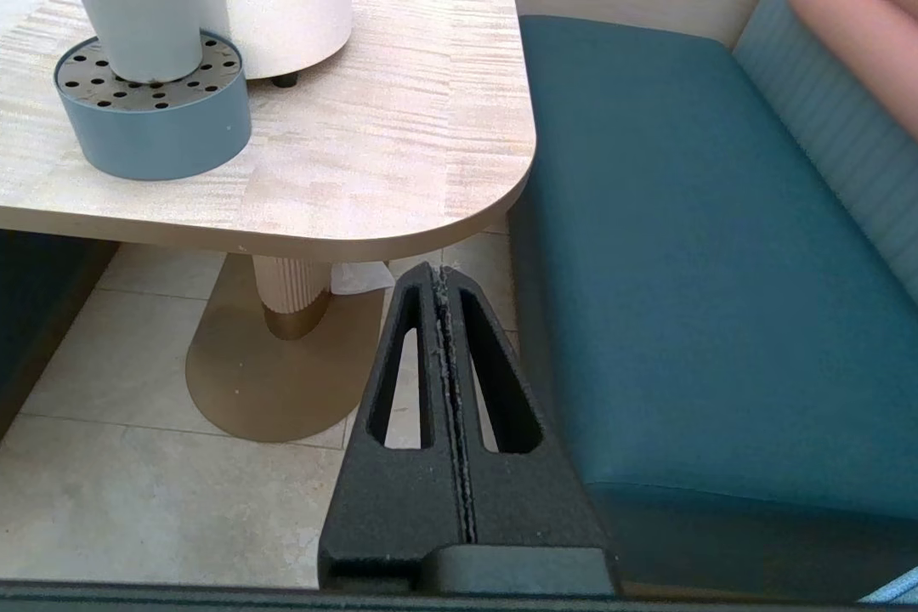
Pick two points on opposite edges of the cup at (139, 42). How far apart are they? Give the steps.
Physical size ≈ 6.0 cm
Edges: (99, 42), (201, 42)
Apparent size = 201 − 99 = 102 px
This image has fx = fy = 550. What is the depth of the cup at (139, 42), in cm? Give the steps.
Distance = focal length × physical size ÷ apparent size = 550 × 6.0 ÷ 102 = 32.4 cm
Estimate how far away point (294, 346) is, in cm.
108.8
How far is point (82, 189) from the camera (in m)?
0.349
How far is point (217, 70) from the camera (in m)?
0.363
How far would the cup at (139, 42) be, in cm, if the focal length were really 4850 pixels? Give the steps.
Distance = focal length × physical size ÷ apparent size = 4850 × 6.0 ÷ 102 = 285.3 cm
